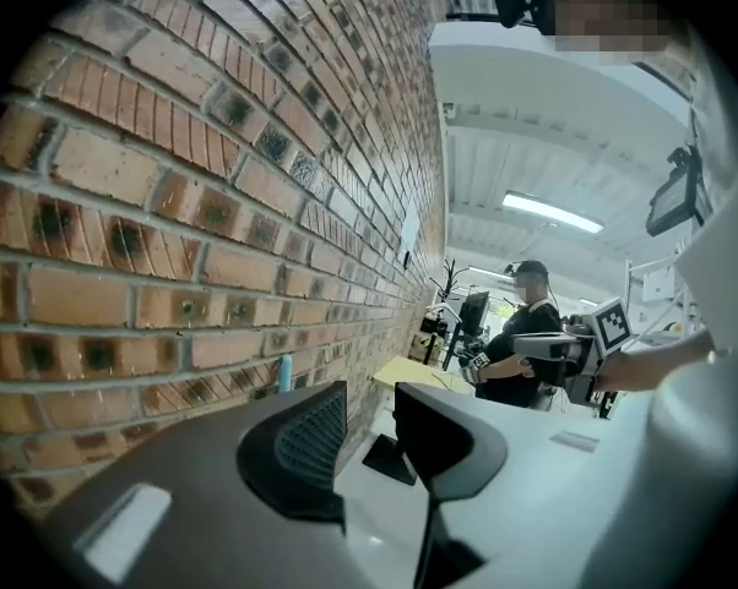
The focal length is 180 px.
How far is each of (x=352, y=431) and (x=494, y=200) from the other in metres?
3.211

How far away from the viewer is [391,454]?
113.9 cm

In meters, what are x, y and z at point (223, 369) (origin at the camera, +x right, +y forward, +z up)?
(-0.217, 0.223, -0.112)

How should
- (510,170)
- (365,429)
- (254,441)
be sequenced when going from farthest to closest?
(510,170), (365,429), (254,441)

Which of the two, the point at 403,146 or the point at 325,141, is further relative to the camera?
the point at 403,146

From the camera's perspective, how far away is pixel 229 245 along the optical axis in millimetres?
199

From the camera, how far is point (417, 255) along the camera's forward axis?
122.1cm

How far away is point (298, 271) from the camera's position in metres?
0.323

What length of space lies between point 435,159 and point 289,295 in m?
1.381

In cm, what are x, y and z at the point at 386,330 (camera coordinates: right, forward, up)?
(9.9, 100.9, -19.8)

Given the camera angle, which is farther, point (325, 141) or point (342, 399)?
point (325, 141)

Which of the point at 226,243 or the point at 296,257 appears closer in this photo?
the point at 226,243

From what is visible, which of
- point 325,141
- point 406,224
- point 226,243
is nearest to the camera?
point 226,243

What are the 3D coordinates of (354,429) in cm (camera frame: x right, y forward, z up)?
(-8.6, 98.1, -82.9)

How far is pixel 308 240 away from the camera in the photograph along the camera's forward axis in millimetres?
325

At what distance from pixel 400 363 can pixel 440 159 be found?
65.68 inches

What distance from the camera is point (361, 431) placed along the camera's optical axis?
1.145 m

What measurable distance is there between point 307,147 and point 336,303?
347mm

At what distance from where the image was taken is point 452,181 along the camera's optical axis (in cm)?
222.5

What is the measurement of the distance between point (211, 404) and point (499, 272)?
520.1 centimetres

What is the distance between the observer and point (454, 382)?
1.180 m

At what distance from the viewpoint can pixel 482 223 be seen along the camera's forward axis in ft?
10.044

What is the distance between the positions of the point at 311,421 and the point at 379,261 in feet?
2.017
